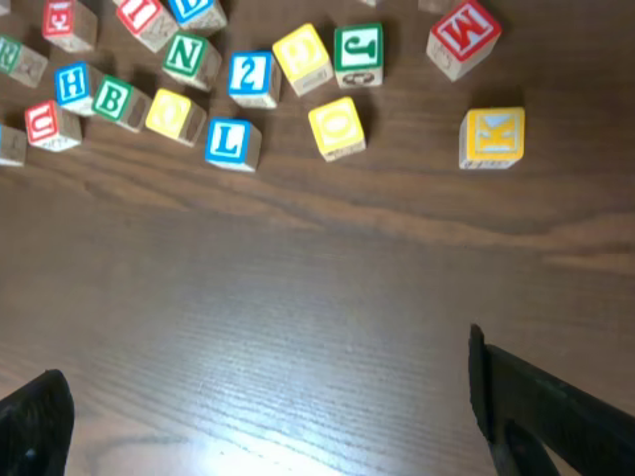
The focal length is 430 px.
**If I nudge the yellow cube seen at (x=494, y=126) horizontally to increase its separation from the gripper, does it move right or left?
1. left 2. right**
2.

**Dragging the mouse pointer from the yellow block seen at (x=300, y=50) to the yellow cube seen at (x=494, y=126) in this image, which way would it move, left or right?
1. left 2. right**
2.

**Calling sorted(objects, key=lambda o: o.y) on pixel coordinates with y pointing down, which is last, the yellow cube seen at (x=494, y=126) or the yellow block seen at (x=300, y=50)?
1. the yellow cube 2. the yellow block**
1.

